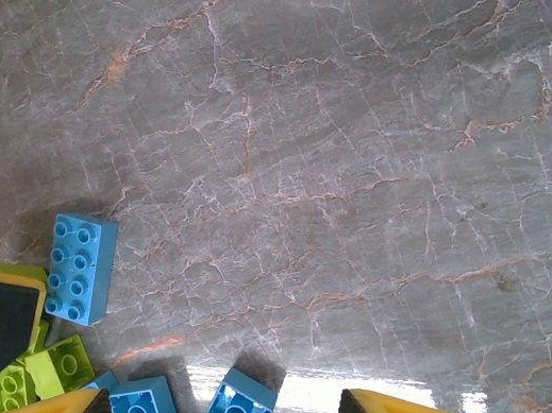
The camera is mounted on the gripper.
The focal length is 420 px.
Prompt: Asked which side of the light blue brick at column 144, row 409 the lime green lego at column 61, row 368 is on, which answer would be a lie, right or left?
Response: Right

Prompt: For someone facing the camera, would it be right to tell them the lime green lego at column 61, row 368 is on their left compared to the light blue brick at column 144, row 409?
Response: No

